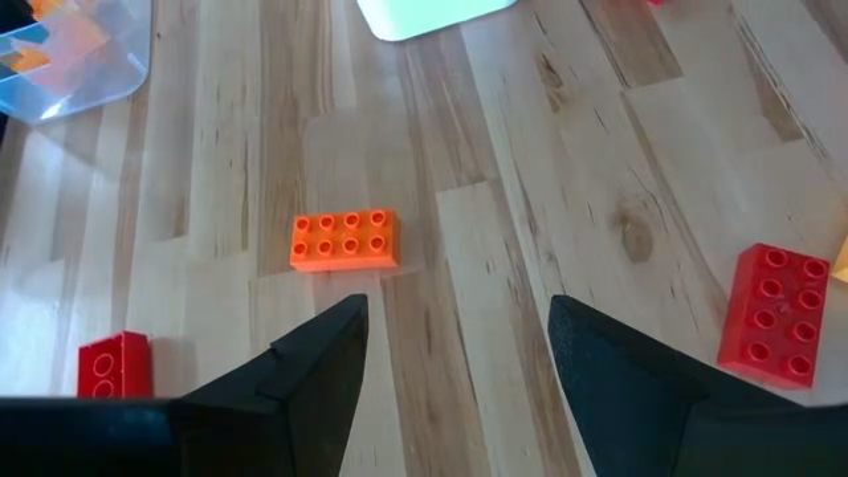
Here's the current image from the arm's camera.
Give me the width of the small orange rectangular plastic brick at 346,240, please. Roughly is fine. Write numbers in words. Three centimetres.
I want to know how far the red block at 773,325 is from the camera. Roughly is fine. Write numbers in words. Twenty centimetres.
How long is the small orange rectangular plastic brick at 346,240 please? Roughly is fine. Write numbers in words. Six centimetres.
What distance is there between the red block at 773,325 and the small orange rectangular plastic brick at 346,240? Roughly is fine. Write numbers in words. Twenty-two centimetres.
